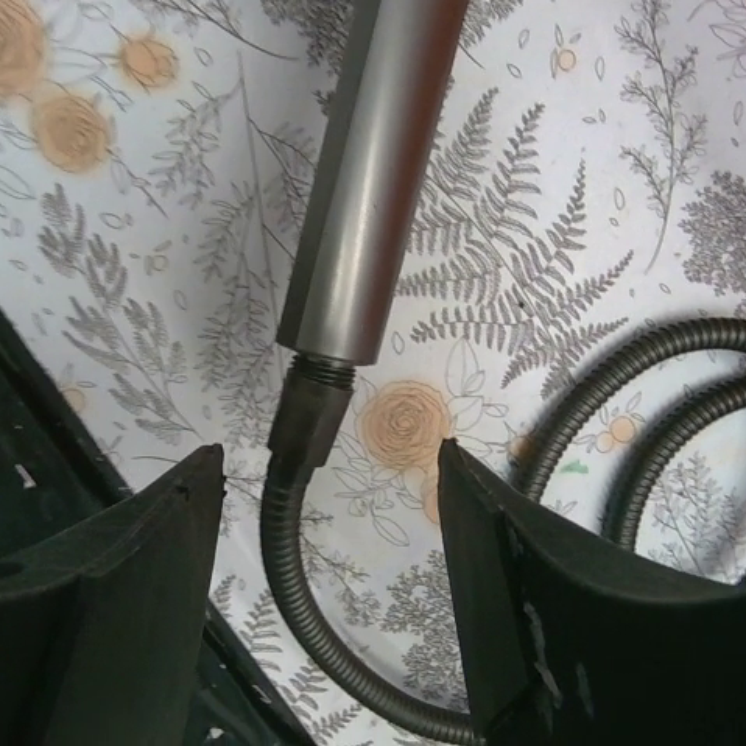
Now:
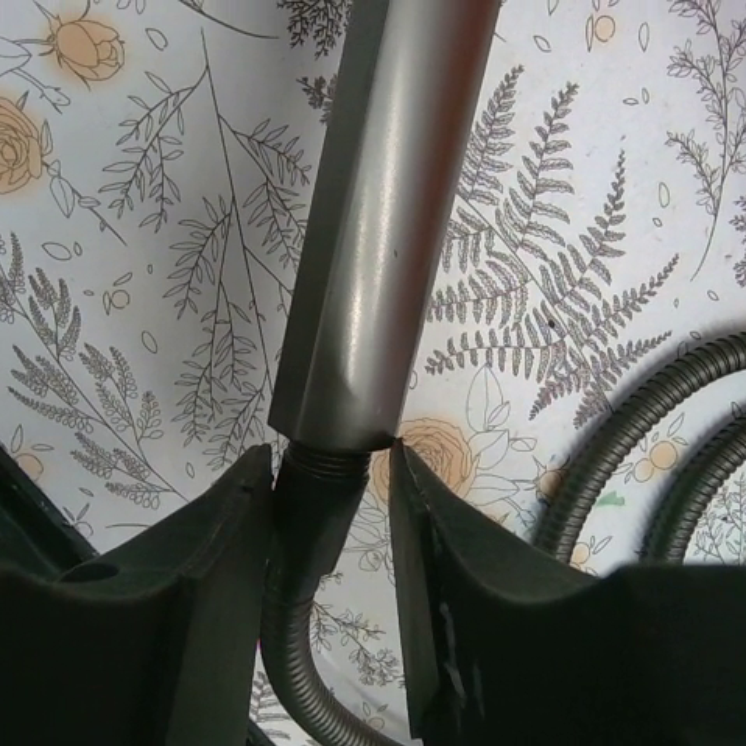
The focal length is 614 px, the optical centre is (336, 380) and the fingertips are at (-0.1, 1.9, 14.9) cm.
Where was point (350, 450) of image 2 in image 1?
[340, 359]
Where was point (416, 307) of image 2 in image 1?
[393, 251]
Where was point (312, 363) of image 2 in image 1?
[310, 289]
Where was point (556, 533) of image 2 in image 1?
[523, 491]
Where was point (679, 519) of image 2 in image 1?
[635, 486]
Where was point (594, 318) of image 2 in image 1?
[558, 302]
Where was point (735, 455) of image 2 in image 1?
[685, 430]
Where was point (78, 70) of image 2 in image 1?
[140, 79]
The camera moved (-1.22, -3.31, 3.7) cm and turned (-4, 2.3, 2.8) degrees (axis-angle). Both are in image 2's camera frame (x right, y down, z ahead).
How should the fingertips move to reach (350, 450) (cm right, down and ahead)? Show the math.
Match in image 1: (340, 359)
Lens distortion: small
Without the rotation = (340, 359) rotated by (4, -2.3, -2.8) degrees = (313, 316)
Disparity in y = 316 - 450 = -134 px
Pixels from centre = 316 - 380 = -64 px
Depth = (focal length * move down - pixels from centre * move ahead) / disparity = (614 * (-3.31) - (-64) * 3.7) / (-134) = (-2032.34 - (-236.8)) / (-134) = -1795.54 / (-134) = 13.4 cm
Right of the camera = (x - centre x) * depth / focal length = (350 - 336) * 13.4 / 614 = 0.3 cm
Down from the camera = (y - centre y) * depth / focal length = (450 - 380) * 13.4 / 614 = 1.5 cm
From the fingertips = (right, down, depth) - fingertips = (0.3, 1.5, 13.4) - (-0.1, 1.9, 14.9) = (0.4, -0.4, -1.5) cm
Between the fingers? maybe
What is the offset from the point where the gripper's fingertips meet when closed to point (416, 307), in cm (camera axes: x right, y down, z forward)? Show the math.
Match in image 1: (393, 251)
Lens distortion: small
Without the rotation = (393, 251) rotated by (4, -2.3, -2.8) degrees = (361, 204)
Disparity in y = 204 - 307 = -103 px
Pixels from centre = 204 - 380 = -176 px
Depth = (focal length * move down - pixels from centre * move ahead) / disparity = (614 * (-3.31) - (-176) * 3.7) / (-103) = (-2032.34 - (-651.2)) / (-103) = -1381.14 / (-103) = 13.4 cm
Right of the camera = (x - centre x) * depth / focal length = (416 - 336) * 13.4 / 614 = 1.7 cm
Down from the camera = (y - centre y) * depth / focal length = (307 - 380) * 13.4 / 614 = -1.6 cm
From the fingertips = (right, down, depth) - fingertips = (1.7, -1.6, 13.4) - (-0.1, 1.9, 14.9) = (1.8, -3.5, -1.5) cm
Between the fingers? no
